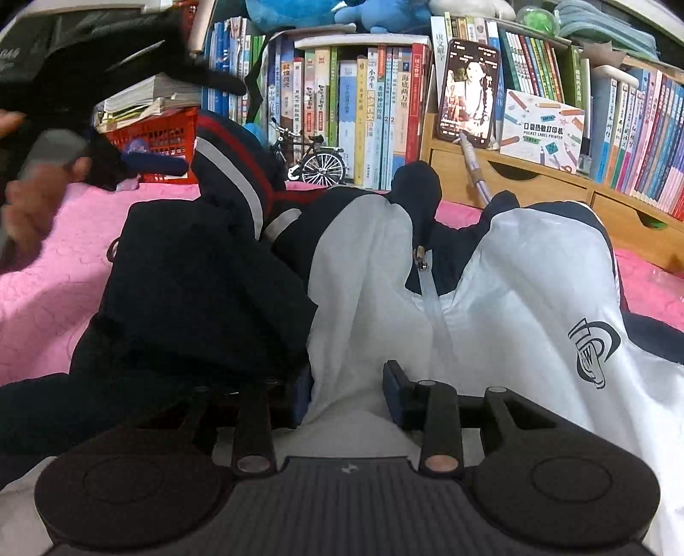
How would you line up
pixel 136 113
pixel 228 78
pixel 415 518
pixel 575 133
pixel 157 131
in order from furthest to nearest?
pixel 157 131
pixel 136 113
pixel 575 133
pixel 228 78
pixel 415 518

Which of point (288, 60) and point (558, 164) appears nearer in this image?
point (558, 164)

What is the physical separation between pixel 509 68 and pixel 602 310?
1.426 feet

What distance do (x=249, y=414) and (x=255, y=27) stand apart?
1.843 feet

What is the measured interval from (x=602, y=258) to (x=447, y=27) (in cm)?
43.1

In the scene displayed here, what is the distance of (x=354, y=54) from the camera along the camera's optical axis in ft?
1.28

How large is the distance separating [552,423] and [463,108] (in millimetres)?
443

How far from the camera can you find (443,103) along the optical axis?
0.38 m

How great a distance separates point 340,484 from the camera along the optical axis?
52 millimetres

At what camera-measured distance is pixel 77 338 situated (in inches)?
7.09

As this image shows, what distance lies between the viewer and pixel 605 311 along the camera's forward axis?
11.2 cm

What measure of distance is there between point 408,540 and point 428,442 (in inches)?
1.13

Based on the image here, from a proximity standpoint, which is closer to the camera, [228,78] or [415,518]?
[415,518]

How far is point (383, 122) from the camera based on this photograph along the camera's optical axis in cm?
43.1

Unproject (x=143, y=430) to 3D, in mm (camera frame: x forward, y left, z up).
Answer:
(60, 48, -32)

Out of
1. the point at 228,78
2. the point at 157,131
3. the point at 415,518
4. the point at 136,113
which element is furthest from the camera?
the point at 157,131

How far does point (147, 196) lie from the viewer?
0.46m

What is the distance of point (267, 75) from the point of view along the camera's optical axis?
41.4 centimetres

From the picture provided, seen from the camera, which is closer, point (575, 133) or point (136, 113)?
point (575, 133)

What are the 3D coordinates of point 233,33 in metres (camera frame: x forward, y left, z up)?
(0.358, 0.181, 0.408)

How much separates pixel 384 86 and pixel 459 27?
160 millimetres

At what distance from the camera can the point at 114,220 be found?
0.38m

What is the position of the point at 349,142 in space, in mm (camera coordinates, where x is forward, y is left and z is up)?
(473, -1, 239)
